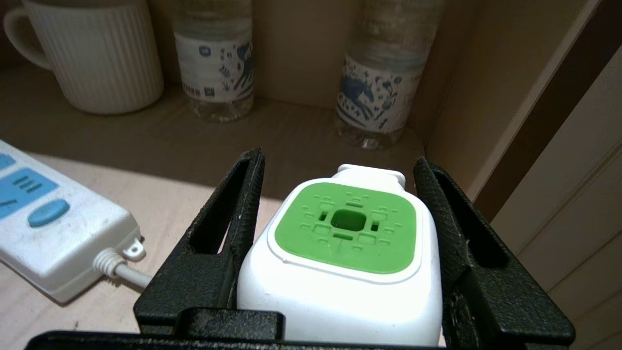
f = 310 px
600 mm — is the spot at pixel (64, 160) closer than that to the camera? yep
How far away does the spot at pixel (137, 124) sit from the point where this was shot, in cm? 29.4
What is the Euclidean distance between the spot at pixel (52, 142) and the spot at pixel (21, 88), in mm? 117
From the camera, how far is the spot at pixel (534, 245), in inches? 20.6
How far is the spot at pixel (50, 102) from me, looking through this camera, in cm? 30.6
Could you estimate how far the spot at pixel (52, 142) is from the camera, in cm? 26.1
